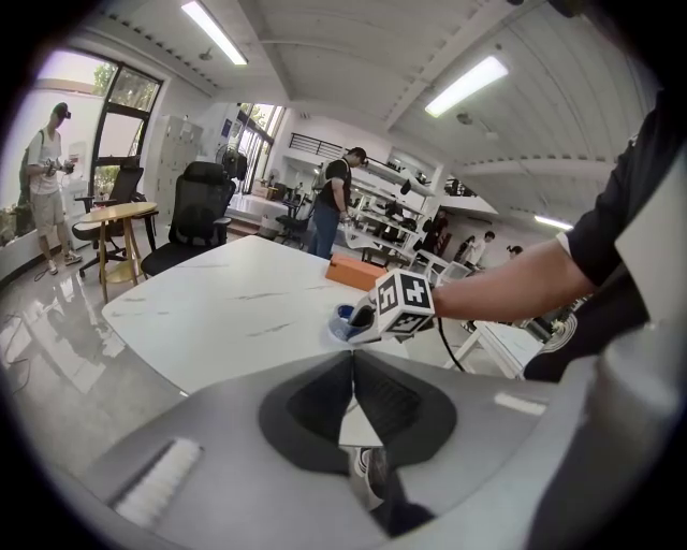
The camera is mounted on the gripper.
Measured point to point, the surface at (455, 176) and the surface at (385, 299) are 4.08 metres apart.
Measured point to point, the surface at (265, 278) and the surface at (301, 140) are 7.05 metres apart.
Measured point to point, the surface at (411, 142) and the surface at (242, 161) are 4.40 metres apart.
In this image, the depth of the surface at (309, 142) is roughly 5.12 metres.
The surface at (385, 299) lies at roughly 0.24 metres from the camera.
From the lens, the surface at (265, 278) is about 0.48 metres away.
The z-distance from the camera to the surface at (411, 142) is 2.56 metres.
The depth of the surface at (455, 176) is 2.81 metres.
